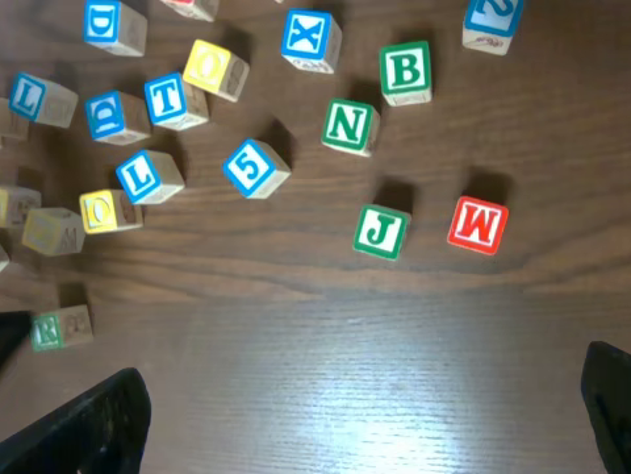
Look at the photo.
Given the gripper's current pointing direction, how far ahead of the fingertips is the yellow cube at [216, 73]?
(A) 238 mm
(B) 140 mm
(A)
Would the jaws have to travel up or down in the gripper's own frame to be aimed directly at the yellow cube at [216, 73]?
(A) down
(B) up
(B)
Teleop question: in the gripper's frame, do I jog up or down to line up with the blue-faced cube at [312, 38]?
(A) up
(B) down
(A)
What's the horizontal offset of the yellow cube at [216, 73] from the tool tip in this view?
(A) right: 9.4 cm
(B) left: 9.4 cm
(B)
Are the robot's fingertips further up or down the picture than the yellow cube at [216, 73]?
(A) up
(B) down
(B)
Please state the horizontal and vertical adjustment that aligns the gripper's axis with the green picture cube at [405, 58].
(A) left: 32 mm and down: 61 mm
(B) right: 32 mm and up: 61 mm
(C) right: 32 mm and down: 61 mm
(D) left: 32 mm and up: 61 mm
(B)
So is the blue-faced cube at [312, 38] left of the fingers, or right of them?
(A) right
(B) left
(B)
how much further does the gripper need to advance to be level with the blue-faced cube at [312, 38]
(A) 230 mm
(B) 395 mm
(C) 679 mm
(A)
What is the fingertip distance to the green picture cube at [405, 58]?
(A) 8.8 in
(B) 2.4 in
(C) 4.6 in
(A)
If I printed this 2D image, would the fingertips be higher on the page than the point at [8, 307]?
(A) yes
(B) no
(B)
